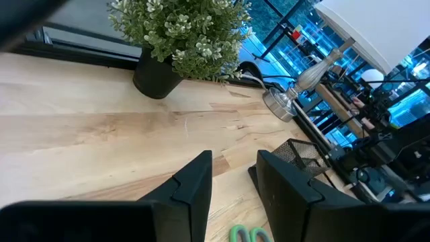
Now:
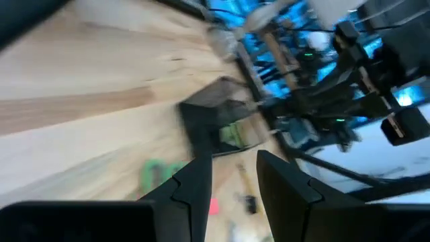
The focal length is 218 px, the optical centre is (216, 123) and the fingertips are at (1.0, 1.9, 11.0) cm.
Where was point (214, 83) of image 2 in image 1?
[283, 146]
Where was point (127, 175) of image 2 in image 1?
[218, 240]
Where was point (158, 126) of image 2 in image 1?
[236, 191]
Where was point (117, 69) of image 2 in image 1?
[198, 145]
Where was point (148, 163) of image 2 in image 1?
[234, 229]
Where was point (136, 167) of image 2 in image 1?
[223, 234]
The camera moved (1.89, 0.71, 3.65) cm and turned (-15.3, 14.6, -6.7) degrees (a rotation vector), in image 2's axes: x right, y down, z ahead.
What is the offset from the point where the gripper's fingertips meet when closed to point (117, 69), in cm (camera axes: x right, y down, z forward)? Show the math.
Same point in image 1: (198, 145)
Lens distortion: small
With the camera's turn undone = (198, 145) rotated by (15.3, -14.6, 6.7) degrees = (140, 80)
Disparity in x = 140 − 117 = 23 px
Pixels from centre = 140 − 216 = -76 px
Depth = (focal length × move right − pixels from centre × move ahead) ÷ disparity = (218 × 1.89 − (-76) × 3.65) ÷ 23 = (412.02 − (-277.4)) ÷ 23 = 689.42 ÷ 23 = 30.0 cm
Right of the camera = (x − centre x) × depth ÷ focal length = (117 − 216) × 30.0 ÷ 218 = -13.6 cm
Down from the camera = (y − centre y) × depth ÷ focal length = (69 − 123) × 30.0 ÷ 218 = -7.4 cm
Offset = (right, down, depth) − fingertips = (-13.6, -7.4, 30.0) − (1.0, 1.9, 11.0) = (-14.6, -9.3, 19.0) cm
Between the fingers? no
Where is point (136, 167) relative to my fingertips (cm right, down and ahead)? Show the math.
Same point in image 1: (223, 234)
Lens distortion: small
With the camera's turn undone = (223, 234) rotated by (15.3, -14.6, 6.7) degrees = (159, 167)
Disparity in x = 159 − 136 = 23 px
Pixels from centre = 159 − 216 = -57 px
Depth = (focal length × move right − pixels from centre × move ahead) ÷ disparity = (218 × 1.89 − (-57) × 3.65) ÷ 23 = (412.02 − (-208.05)) ÷ 23 = 620.07 ÷ 23 = 27.0 cm
Right of the camera = (x − centre x) × depth ÷ focal length = (136 − 216) × 27.0 ÷ 218 = -9.9 cm
Down from the camera = (y − centre y) × depth ÷ focal length = (167 − 123) × 27.0 ÷ 218 = 5.4 cm
Offset = (right, down, depth) − fingertips = (-9.9, 5.4, 27.0) − (1.0, 1.9, 11.0) = (-10.9, 3.5, 16.0) cm
Between the fingers? no
